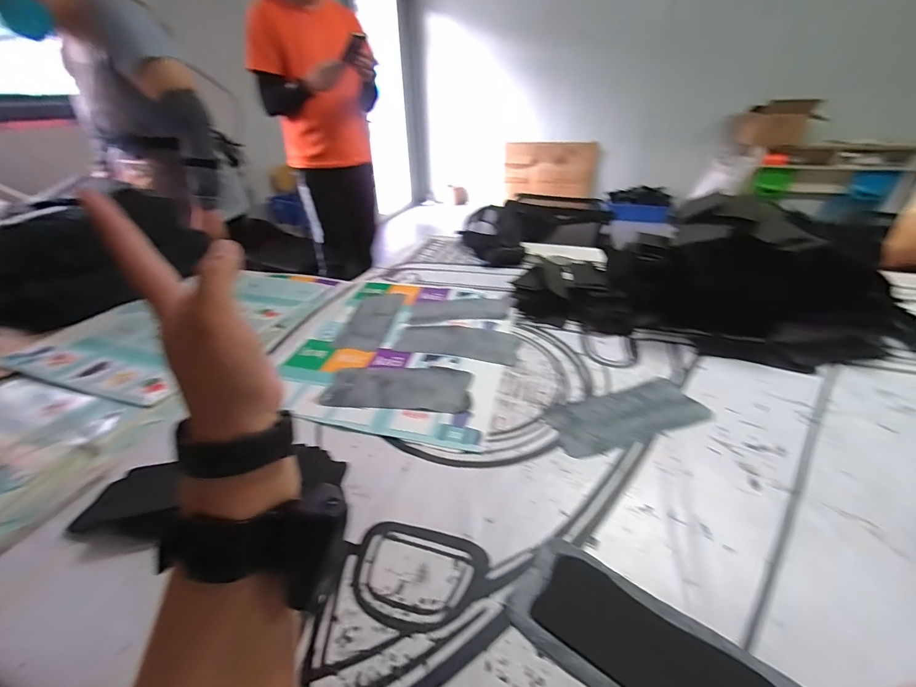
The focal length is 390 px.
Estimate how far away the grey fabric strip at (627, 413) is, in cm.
55.3
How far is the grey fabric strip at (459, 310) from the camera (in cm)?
80.6
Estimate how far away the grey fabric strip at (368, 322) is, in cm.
77.8
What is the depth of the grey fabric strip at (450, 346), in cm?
70.6
